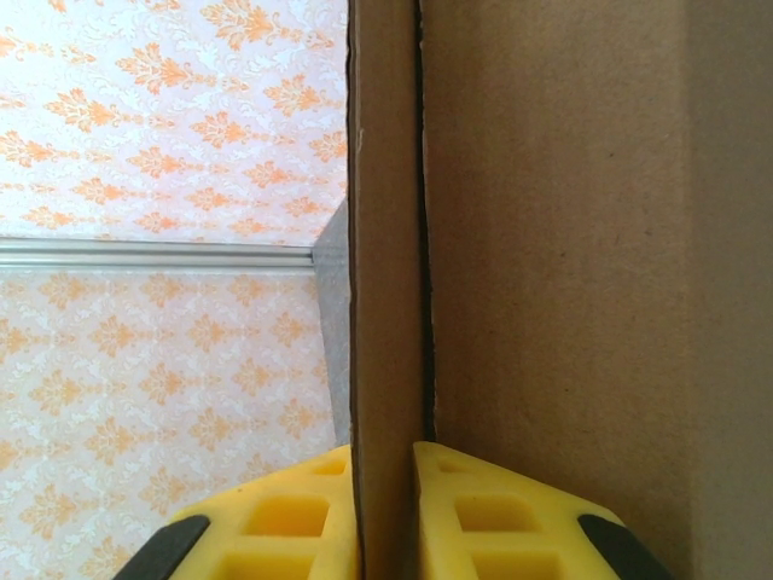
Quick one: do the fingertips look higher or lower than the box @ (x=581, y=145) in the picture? Lower
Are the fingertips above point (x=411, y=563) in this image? Yes
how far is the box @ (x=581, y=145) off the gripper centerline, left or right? Right 3.5 centimetres
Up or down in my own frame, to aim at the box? Up
